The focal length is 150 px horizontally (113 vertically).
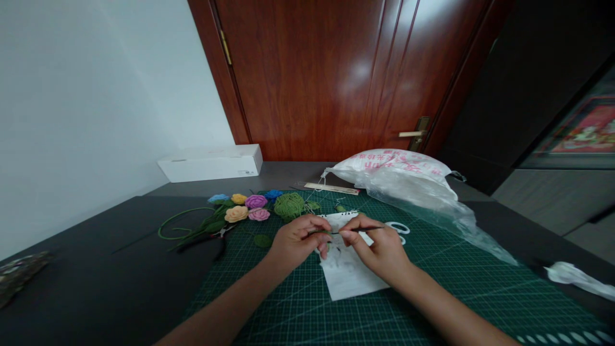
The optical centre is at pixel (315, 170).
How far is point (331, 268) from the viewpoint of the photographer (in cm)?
28.2

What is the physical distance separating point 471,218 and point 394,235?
17.4cm

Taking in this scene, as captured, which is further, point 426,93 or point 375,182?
point 426,93

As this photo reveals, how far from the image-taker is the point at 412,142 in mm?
788

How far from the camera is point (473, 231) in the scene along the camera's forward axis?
255mm

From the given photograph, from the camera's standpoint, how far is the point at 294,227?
232 millimetres

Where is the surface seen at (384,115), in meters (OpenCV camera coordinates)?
(0.328, -0.348, 0.722)

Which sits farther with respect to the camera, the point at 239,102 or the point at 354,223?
the point at 239,102

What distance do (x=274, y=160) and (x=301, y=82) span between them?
522 millimetres

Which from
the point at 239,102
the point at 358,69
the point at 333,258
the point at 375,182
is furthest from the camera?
the point at 239,102

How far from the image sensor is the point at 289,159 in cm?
89.2

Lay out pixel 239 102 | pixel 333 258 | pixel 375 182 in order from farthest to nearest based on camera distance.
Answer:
pixel 239 102 → pixel 375 182 → pixel 333 258

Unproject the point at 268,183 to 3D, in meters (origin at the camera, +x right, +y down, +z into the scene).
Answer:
(-0.192, 0.072, 0.631)

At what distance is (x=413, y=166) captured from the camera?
0.406m

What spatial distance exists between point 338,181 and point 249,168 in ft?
1.271

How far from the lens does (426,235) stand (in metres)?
0.360

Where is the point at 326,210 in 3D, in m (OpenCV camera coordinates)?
(0.033, 0.154, 0.447)

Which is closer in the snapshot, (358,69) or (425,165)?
(425,165)

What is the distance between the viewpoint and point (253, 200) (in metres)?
0.431

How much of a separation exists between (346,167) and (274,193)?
10.01 inches

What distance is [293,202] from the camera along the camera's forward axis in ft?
1.298

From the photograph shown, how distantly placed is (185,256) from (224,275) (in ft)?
0.374

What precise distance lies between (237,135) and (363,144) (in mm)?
667
